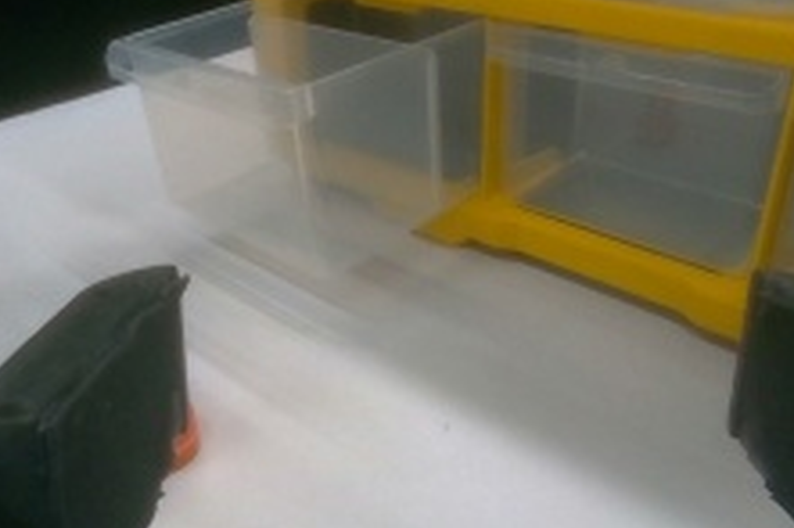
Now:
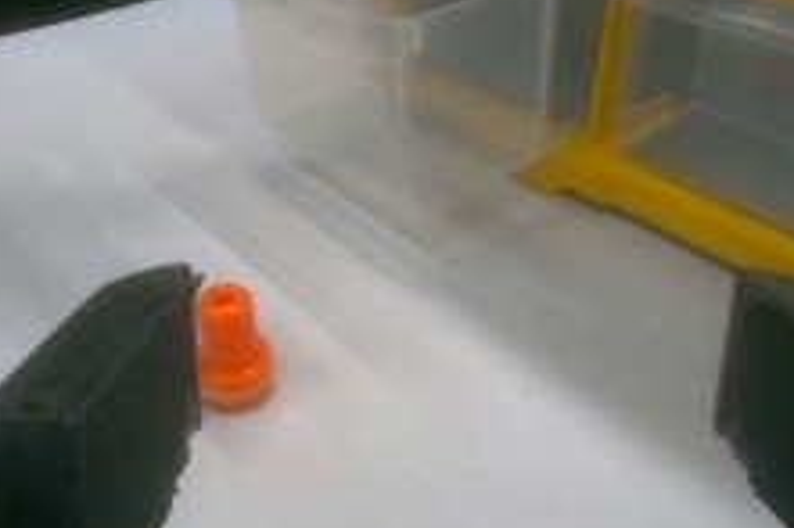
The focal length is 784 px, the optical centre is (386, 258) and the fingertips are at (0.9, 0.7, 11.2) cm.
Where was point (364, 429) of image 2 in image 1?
[290, 476]
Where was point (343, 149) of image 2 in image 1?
[255, 221]
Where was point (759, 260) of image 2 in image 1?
[649, 286]
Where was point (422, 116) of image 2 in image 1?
[324, 183]
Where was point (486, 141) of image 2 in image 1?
[388, 203]
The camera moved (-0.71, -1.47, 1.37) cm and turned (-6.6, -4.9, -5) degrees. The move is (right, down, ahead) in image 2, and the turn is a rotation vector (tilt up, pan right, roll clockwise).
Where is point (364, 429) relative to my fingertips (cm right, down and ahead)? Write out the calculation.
In image 1: (290, 476)
Lens distortion: small
Without the rotation = (290, 476) rotated by (6.6, 4.9, 5) degrees = (345, 374)
Shift in y = 374 − 429 = -55 px
Pixels from centre = 374 − 258 = 116 px
Depth = (focal length × move down − pixels from centre × move ahead) / shift = (784 × (-1.47) − 116 × 1.37) / (-55) = (-1152.48 − 158.92) / (-55) = -1311.4 / (-55) = 23.8 cm
Right of the camera = (x − centre x) × depth / focal length = (364 − 386) × 23.8 / 784 = -0.7 cm
Down from the camera = (y − centre y) × depth / focal length = (429 − 258) × 23.8 / 784 = 5.2 cm
Offset = (right, down, depth) − fingertips = (-0.7, 5.2, 23.8) − (0.9, 0.7, 11.2) = (-1.6, 4.5, 12.6) cm
Between the fingers? no
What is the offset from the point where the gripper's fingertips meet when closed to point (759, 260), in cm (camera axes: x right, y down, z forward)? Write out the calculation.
In image 1: (649, 286)
Lens distortion: small
Without the rotation = (649, 286) rotated by (6.6, 4.9, 5) degrees = (727, 222)
Shift in y = 222 − 260 = -38 px
Pixels from centre = 222 − 258 = -36 px
Depth = (focal length × move down − pixels from centre × move ahead) / shift = (784 × (-1.47) − (-36) × 1.37) / (-38) = (-1152.48 − (-49.32)) / (-38) = -1103.16 / (-38) = 29.0 cm
Right of the camera = (x − centre x) × depth / focal length = (759 − 386) × 29.0 / 784 = 13.8 cm
Down from the camera = (y − centre y) × depth / focal length = (260 − 258) × 29.0 / 784 = 0.1 cm
Offset = (right, down, depth) − fingertips = (13.8, 0.1, 29.0) − (0.9, 0.7, 11.2) = (12.9, -0.6, 17.8) cm
Between the fingers? no
